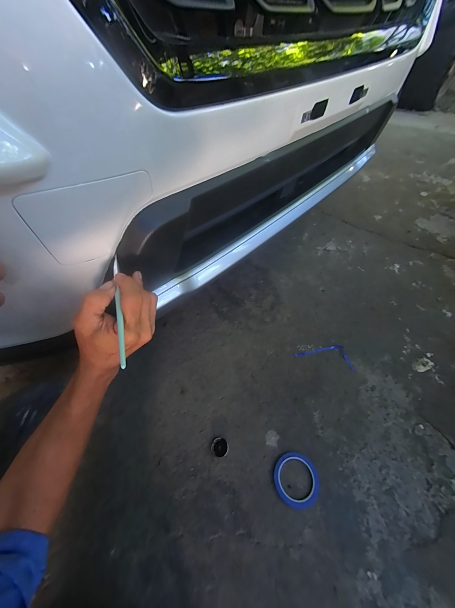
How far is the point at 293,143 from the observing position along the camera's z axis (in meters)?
0.388

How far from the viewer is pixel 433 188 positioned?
1313mm

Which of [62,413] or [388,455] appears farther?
[388,455]

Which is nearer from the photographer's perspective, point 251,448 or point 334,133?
point 334,133

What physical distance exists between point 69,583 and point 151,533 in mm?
160

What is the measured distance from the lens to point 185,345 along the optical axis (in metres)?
0.717

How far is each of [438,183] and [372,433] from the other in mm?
1599

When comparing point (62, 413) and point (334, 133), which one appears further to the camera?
point (334, 133)

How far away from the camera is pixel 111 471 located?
0.521 metres

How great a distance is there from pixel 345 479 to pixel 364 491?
0.136 ft

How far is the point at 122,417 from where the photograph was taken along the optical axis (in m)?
0.584

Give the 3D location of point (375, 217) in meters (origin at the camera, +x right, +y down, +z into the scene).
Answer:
(0.770, -0.449, 1.149)

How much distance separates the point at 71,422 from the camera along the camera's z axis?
10.40 inches

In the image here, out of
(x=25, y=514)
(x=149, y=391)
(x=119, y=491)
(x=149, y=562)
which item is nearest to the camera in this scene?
(x=25, y=514)

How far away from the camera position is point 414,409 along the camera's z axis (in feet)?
1.990

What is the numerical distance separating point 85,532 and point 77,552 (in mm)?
29

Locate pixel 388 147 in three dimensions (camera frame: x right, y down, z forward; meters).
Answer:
(1.207, -1.166, 1.649)

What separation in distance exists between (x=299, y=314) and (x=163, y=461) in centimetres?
59.0

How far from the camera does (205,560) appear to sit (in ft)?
1.442

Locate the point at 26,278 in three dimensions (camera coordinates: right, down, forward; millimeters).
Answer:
(-237, -30, 260)

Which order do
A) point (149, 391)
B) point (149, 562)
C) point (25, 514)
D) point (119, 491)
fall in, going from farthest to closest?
point (149, 391), point (119, 491), point (149, 562), point (25, 514)

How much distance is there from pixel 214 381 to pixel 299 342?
303 mm

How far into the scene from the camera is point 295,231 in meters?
1.062
